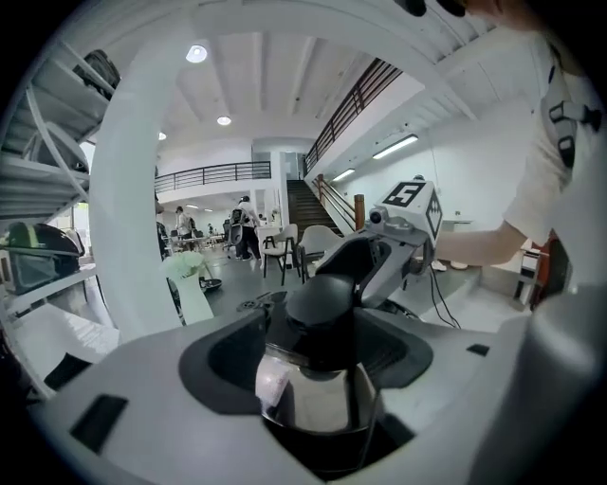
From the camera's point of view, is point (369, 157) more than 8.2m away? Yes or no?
No.

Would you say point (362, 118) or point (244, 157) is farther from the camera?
Point (244, 157).

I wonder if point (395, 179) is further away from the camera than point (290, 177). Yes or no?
No.

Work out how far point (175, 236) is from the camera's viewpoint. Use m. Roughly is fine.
4.1m.

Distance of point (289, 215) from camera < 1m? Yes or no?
No.

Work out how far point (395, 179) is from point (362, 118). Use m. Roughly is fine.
1.7m.

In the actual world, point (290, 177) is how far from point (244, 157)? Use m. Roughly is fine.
2.3m.

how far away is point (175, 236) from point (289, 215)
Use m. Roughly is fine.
4.8m.

